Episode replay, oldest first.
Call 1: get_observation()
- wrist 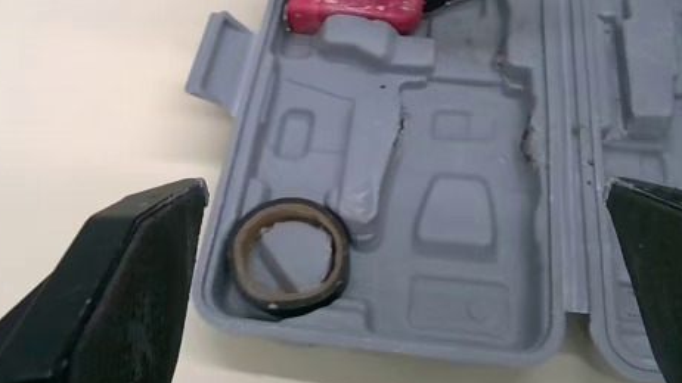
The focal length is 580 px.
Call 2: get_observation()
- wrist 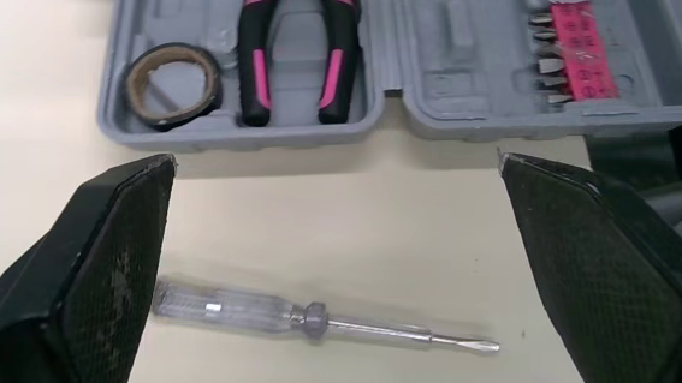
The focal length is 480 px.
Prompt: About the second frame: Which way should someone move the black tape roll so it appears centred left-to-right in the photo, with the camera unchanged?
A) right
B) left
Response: A) right

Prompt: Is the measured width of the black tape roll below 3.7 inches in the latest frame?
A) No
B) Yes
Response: B) Yes

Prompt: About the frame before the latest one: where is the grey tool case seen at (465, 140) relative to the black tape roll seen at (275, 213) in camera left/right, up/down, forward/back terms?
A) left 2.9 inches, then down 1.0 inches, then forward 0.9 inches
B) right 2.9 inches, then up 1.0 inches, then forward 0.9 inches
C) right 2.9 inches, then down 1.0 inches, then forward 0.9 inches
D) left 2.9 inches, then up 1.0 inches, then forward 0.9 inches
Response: B) right 2.9 inches, then up 1.0 inches, then forward 0.9 inches

